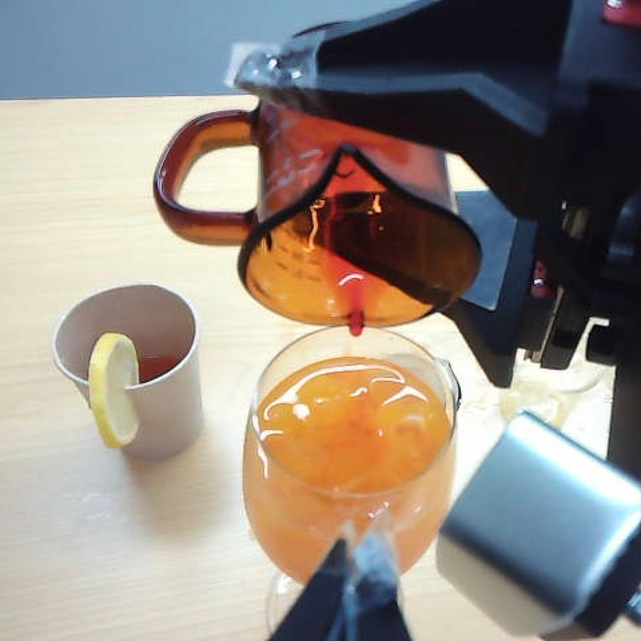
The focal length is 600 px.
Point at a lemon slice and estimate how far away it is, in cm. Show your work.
Location: (111, 387)
Endpoints: (114, 333), (114, 448)
Size in pixels = 448 - 333 = 115 px
Physical size ≈ 5.6 cm
Distance from the camera = focal length · physical size / size in pixels = 600 · 5.6 / 115 = 29.2 cm
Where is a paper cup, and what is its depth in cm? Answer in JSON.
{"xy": [171, 411], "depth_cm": 34.4}
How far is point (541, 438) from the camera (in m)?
0.087
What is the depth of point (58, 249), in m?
0.492
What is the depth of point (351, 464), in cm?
19.4
